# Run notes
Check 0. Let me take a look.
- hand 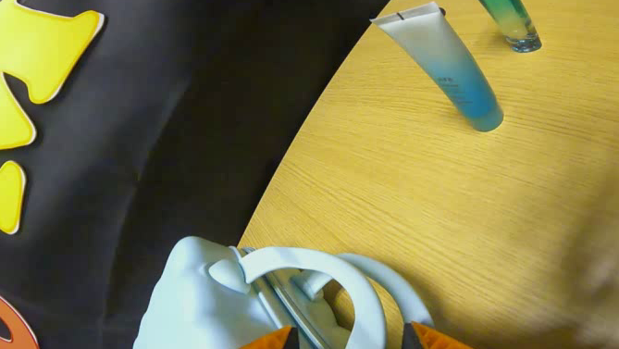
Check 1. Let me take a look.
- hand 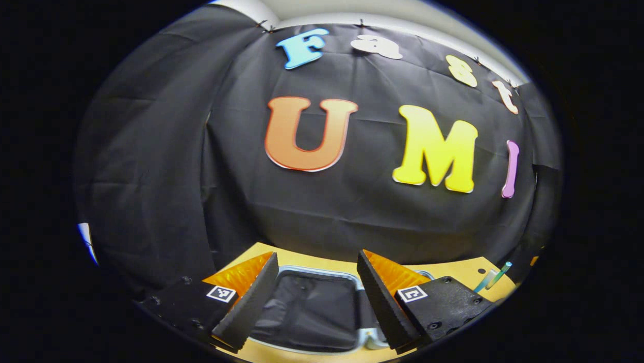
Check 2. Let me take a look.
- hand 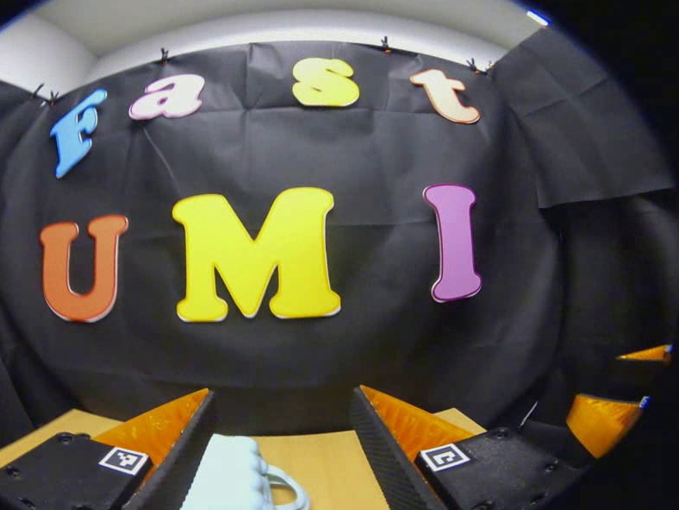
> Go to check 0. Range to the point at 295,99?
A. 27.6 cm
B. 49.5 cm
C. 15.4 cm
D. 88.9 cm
B
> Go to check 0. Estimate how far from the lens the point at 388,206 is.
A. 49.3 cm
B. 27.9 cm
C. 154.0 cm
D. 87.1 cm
B
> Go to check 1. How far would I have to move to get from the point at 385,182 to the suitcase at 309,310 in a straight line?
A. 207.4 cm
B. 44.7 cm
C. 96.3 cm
B
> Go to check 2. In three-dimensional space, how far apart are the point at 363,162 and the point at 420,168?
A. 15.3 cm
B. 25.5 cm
A
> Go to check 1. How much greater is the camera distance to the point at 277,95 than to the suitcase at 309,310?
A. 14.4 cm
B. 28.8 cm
B
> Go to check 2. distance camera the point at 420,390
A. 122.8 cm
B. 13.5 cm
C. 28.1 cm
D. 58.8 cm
D
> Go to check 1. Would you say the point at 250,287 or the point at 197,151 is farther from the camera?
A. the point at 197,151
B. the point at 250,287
A
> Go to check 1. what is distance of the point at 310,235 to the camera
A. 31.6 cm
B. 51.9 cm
B
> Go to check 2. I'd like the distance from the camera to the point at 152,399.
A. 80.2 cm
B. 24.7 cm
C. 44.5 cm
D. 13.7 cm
C
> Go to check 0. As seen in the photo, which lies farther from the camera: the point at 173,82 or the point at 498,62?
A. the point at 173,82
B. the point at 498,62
A
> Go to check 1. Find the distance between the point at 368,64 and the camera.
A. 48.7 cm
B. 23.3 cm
A
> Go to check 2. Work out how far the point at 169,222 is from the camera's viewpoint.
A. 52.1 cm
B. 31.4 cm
A
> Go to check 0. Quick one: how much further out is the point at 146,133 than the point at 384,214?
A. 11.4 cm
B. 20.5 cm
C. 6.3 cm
A
